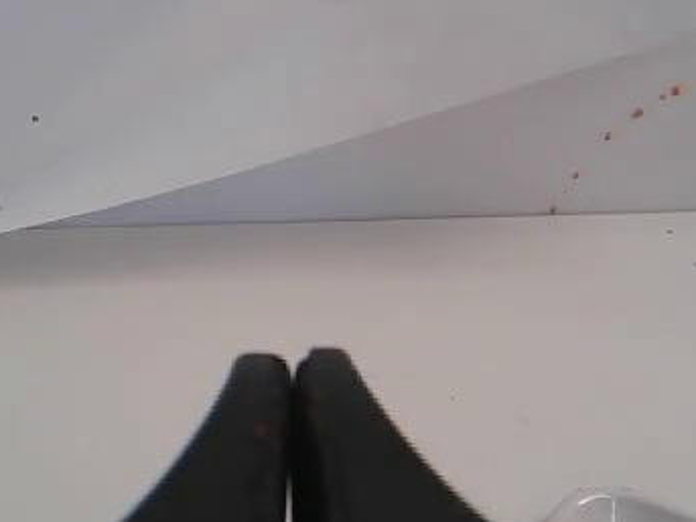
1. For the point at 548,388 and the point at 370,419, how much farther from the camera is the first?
approx. 432 mm
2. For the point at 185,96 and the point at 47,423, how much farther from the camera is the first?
approx. 94 mm
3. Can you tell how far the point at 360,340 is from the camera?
approx. 570 mm
